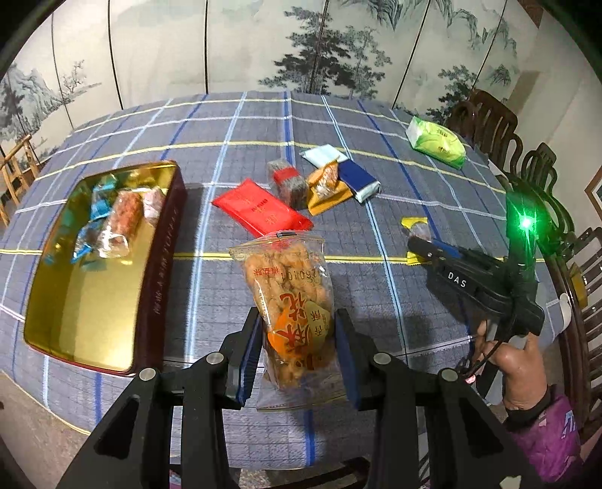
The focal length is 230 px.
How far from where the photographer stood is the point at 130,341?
0.17 m

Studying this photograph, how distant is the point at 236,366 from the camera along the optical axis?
73mm

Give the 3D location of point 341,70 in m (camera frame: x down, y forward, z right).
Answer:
(-0.869, 0.816, 0.198)

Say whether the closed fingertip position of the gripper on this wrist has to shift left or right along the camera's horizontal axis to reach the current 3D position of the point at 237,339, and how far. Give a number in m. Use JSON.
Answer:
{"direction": "left", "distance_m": 0.025}

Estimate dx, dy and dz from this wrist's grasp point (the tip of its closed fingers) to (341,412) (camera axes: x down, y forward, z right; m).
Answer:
(0.101, 0.035, 0.037)

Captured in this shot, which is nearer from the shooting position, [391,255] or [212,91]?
[391,255]

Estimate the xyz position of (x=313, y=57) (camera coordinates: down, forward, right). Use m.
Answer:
(-0.884, 0.748, 0.061)

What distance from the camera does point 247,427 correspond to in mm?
149

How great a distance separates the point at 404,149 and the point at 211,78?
94.2cm

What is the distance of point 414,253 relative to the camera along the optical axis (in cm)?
25.0

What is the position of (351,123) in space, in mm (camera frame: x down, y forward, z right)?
(-291, 441, 115)

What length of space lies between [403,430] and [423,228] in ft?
0.84

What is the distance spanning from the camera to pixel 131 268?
206mm

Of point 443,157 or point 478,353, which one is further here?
point 443,157

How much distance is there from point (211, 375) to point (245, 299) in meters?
0.14

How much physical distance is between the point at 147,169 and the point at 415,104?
1.39 metres

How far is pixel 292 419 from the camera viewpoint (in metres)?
0.16

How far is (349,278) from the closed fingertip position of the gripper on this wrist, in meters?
0.12

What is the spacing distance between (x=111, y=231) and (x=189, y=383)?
0.808ft

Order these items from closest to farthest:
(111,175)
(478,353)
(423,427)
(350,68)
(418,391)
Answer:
(418,391) < (423,427) < (478,353) < (111,175) < (350,68)

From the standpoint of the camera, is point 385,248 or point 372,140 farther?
point 372,140

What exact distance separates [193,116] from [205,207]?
0.964 ft

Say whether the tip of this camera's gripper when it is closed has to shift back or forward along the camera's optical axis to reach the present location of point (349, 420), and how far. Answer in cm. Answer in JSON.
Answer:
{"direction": "forward", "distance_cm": 3.2}

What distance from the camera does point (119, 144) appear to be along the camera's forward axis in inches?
12.90

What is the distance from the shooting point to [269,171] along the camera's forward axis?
27.1 centimetres

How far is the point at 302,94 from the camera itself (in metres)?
0.51

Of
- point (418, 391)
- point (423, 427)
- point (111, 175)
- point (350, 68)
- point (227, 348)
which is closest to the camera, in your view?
point (418, 391)
